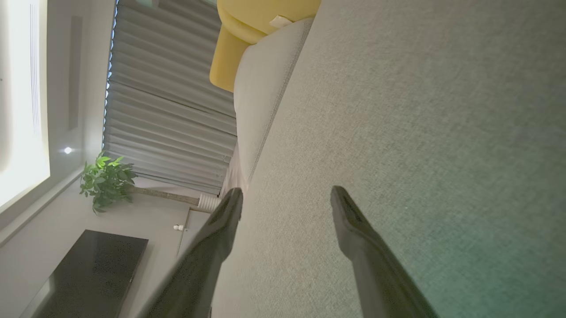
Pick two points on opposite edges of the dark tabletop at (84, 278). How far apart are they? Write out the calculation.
Actual size ≈ 76.1 cm
Edges: (56, 267), (125, 295)
Apparent size = √((125 − 56)² + (295 − 267)²) = 74 px
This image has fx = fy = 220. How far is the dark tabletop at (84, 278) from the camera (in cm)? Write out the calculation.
Depth = focal length × actual size ÷ apparent size = 220 × 76.1 ÷ 74 = 226.2 cm
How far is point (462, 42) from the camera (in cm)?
11.6
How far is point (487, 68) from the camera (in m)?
0.104
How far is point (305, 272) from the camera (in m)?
0.197
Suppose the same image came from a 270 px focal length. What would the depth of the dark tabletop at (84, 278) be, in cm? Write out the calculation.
Depth = focal length × actual size ÷ apparent size = 270 × 76.1 ÷ 74 = 277.7 cm
